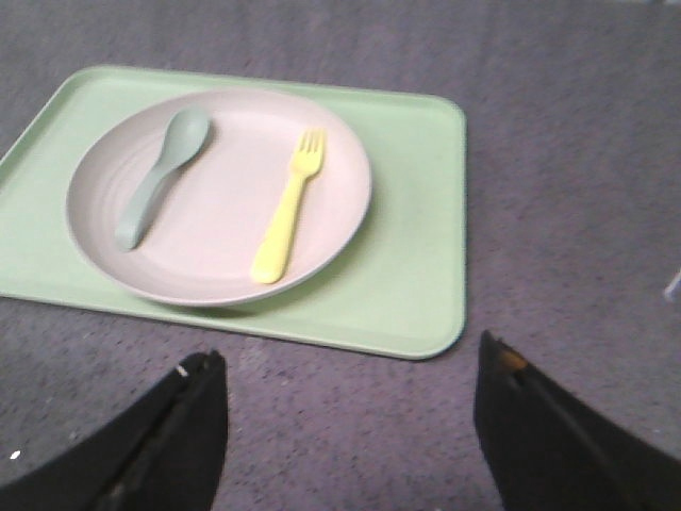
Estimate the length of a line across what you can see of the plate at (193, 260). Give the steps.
Actual span ≈ 22.0 cm
Edges: (68, 225), (369, 170)
Apparent span = √((369 - 68)² + (225 - 170)²) = 306 px
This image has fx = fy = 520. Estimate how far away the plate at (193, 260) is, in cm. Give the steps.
Distance = focal length × actual span / apparent span = 520 × 22.0 / 306 = 37.4 cm
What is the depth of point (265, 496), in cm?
28.9
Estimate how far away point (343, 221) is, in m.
0.399
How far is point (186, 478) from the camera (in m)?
0.092
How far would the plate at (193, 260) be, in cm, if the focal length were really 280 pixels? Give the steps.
Distance = focal length × actual span / apparent span = 280 × 22.0 / 306 = 20.1 cm
